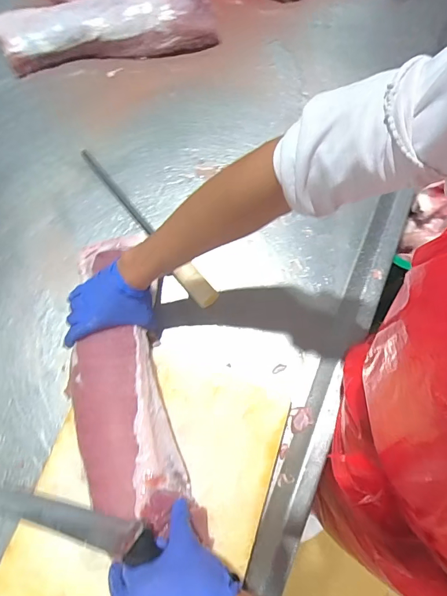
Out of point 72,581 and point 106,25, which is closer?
point 72,581

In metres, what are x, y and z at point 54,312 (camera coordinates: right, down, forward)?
(-0.283, 0.025, 0.640)

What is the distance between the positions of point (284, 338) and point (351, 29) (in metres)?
0.74

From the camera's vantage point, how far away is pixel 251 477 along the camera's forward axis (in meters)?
0.52

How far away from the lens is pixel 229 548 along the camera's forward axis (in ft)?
1.59

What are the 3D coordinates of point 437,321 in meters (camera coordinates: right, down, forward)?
(0.137, 0.015, 0.244)

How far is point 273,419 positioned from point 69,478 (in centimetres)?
29.5

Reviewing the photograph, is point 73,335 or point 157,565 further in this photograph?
point 73,335

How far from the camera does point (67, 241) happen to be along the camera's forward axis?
689mm

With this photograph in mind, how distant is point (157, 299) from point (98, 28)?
0.61 meters

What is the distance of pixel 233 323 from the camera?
0.62 metres

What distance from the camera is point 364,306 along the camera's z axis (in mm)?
605

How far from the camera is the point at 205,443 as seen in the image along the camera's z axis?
0.54 metres

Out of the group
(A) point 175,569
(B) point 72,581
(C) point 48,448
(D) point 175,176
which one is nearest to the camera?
(A) point 175,569

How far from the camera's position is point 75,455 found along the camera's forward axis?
544 millimetres

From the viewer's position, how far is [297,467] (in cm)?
52.9

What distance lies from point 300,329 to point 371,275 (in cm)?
14.6

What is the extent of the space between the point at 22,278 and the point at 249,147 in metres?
0.48

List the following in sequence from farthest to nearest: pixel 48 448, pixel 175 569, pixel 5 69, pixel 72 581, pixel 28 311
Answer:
pixel 5 69 → pixel 28 311 → pixel 48 448 → pixel 72 581 → pixel 175 569

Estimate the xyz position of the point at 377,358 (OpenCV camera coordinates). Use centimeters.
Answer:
(13.7, 5.4, 34.0)

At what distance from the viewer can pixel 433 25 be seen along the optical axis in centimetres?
87.6

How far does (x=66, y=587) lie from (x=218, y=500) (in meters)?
0.22

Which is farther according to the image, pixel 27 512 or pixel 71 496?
pixel 71 496
